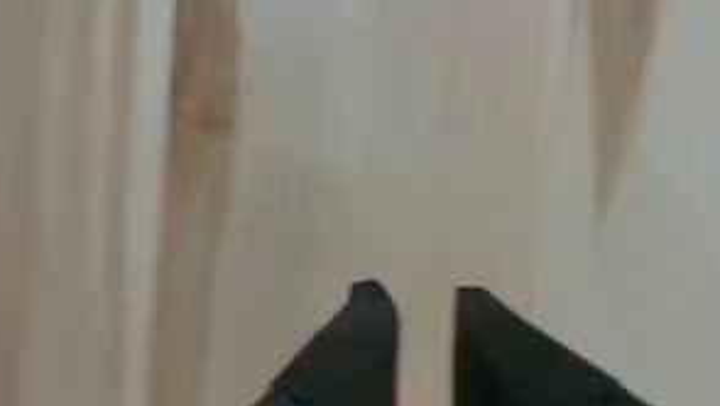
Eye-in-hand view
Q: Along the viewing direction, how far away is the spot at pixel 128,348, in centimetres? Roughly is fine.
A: Roughly 18 cm.
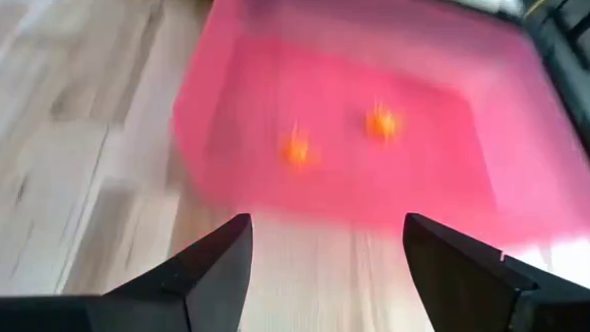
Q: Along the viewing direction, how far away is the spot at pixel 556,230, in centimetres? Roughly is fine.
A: Roughly 20 cm.
